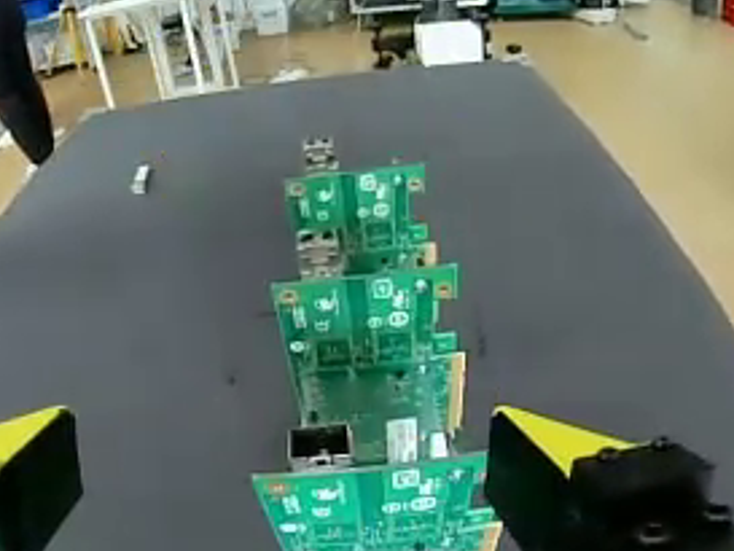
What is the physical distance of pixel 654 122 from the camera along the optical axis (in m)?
2.238

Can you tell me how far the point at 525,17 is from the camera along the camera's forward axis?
3644mm

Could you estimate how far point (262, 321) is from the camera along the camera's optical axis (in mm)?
404

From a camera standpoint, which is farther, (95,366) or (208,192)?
(208,192)

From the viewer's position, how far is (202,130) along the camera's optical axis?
0.693 m

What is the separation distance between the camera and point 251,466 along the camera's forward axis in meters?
0.305

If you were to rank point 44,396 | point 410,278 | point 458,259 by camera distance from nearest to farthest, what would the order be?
point 410,278
point 44,396
point 458,259

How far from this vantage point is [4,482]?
0.223 feet

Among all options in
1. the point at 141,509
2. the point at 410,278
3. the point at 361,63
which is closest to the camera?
the point at 410,278

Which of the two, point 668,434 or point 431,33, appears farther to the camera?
point 431,33

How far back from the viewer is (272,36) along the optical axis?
3664mm

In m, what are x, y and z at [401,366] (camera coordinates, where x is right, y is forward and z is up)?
(0.014, 0.225, -0.036)

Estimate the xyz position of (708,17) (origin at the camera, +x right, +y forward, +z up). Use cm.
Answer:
(272.7, 350.2, 189.2)

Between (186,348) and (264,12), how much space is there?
3877 millimetres

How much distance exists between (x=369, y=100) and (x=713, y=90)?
8.613 ft

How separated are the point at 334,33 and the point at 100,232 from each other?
336.4 cm

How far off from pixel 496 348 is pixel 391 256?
0.119 meters

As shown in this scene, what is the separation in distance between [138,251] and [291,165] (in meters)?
0.189

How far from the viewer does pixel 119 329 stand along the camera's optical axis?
1.337 feet

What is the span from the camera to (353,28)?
3578mm

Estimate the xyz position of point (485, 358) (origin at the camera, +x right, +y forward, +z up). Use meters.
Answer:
(0.075, 0.354, -0.053)

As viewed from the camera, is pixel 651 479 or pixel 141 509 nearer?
pixel 651 479

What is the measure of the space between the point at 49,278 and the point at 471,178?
409 millimetres
